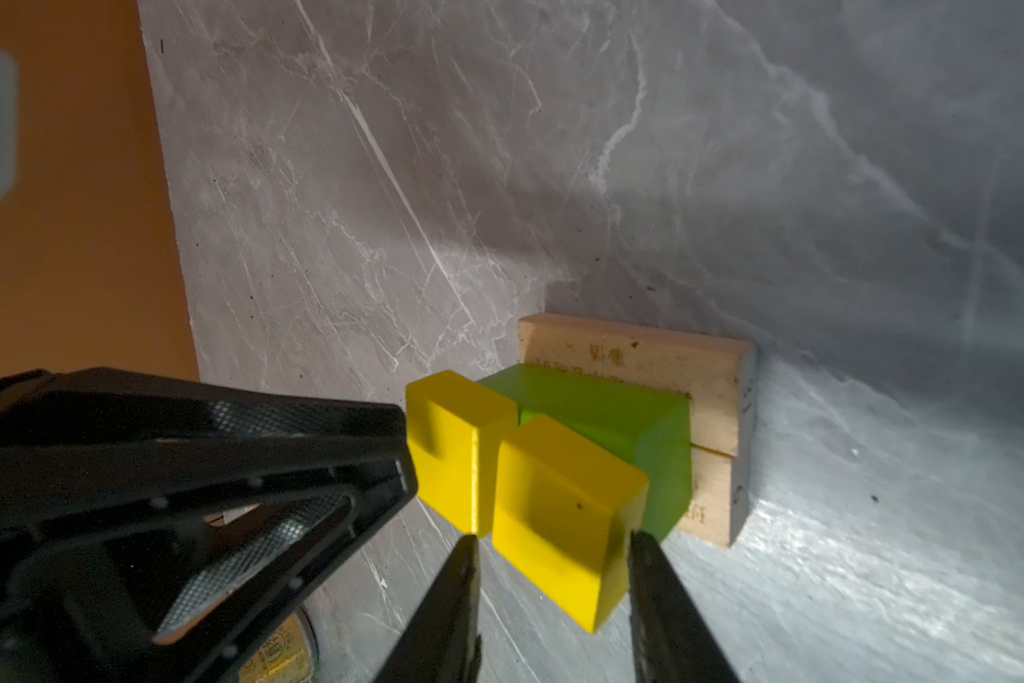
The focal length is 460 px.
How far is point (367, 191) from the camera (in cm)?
23.5
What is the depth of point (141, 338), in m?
0.512
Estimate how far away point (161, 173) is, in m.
0.503
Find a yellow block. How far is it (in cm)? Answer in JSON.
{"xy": [572, 494], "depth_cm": 9.3}
